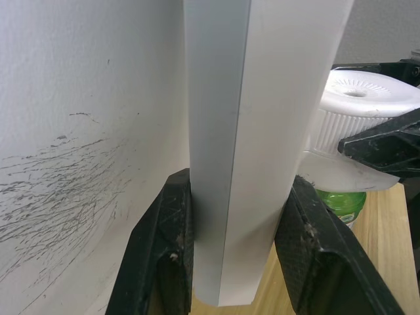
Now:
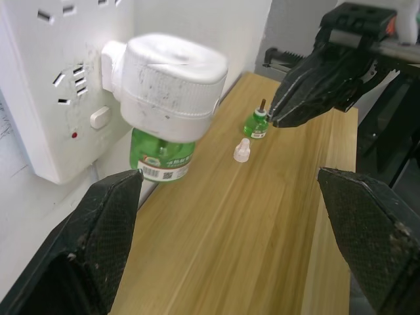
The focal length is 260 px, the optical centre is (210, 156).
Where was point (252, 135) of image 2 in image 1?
hidden
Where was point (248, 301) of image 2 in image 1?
out of view
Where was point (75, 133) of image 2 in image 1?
hidden
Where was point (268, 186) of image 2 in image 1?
hidden
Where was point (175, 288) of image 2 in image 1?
out of view
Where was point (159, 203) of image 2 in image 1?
hidden
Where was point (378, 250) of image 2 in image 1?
on the gripper
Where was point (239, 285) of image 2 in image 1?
out of view
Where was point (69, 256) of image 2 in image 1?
on the gripper
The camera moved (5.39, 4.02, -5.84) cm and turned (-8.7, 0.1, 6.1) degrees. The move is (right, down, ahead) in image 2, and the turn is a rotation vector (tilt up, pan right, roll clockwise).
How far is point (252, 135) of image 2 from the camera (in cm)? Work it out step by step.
Match in image 1: hidden, so can't triangulate
Estimated depth ~ 48.8 cm
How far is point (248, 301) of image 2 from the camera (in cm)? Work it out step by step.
Match in image 1: out of view, so can't triangulate
Estimated depth ~ 30.0 cm
